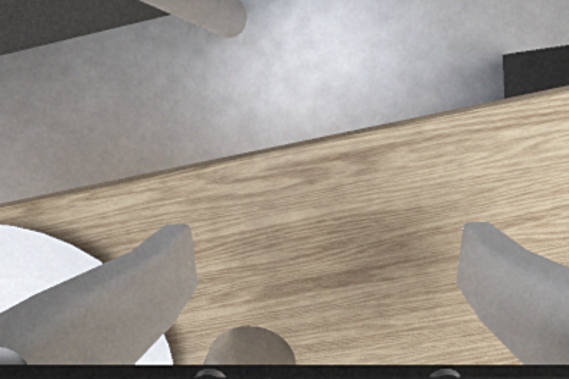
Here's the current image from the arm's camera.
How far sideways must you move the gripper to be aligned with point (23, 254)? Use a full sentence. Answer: The side-to-side move that centers the gripper on point (23, 254) is 8.9in left.
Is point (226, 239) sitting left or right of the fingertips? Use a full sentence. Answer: The lateral correction needed for point (226, 239) is to the left.
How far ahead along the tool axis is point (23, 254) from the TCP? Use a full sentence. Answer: The along-axis distance from the fingertips to point (23, 254) works out to 6.2in.
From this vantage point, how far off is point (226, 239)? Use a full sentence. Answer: The depth at point (226, 239) is 12.3in.
